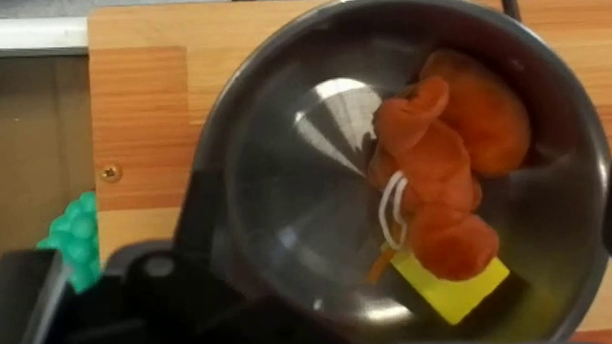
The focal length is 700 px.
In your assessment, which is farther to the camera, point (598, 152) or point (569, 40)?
point (569, 40)

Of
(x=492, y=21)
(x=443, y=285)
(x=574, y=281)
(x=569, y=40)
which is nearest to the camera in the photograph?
(x=492, y=21)

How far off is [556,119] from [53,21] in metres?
0.193

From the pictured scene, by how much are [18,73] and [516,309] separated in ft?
0.842

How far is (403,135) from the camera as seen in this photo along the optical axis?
8.90 inches

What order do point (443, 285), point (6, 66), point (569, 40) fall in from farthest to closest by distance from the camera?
point (6, 66)
point (569, 40)
point (443, 285)

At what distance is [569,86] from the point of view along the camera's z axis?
0.212 m

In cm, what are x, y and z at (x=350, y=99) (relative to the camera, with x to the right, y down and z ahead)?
(1.7, -2.8, 27.1)

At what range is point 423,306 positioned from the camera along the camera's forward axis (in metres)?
0.264

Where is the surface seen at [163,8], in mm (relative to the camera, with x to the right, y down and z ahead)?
(-55, -63, 266)

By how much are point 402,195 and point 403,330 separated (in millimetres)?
55

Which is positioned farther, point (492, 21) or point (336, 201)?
point (336, 201)

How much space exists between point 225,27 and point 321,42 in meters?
0.050

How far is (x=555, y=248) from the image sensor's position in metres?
0.243

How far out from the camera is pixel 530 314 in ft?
0.789

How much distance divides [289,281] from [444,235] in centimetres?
6.7

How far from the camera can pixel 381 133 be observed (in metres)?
0.232

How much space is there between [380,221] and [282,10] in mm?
89

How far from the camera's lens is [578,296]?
22.7cm

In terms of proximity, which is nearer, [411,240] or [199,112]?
[411,240]

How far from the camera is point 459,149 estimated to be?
23.3cm

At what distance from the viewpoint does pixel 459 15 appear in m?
0.212

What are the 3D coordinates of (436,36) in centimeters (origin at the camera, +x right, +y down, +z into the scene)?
(4.4, -4.6, 23.4)
